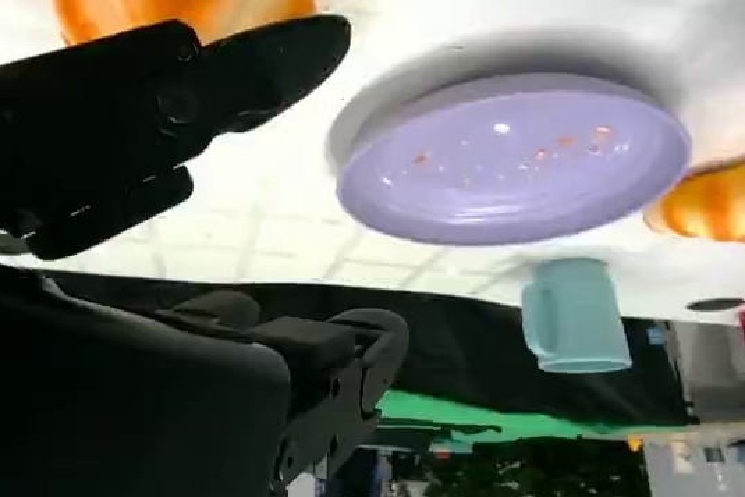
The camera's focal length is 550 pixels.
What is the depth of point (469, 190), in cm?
36.4
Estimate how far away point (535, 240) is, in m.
0.386
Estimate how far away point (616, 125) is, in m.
0.295
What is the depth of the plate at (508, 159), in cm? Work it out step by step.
Real span ≈ 18.9 cm
Edge pixels: (340, 170), (690, 149)
Span in the image = sqrt((690 - 340)^2 + (170 - 149)^2) = 351 px
Depth = focal length * real span / span in the image = 550 * 18.9 / 351 = 29.6 cm
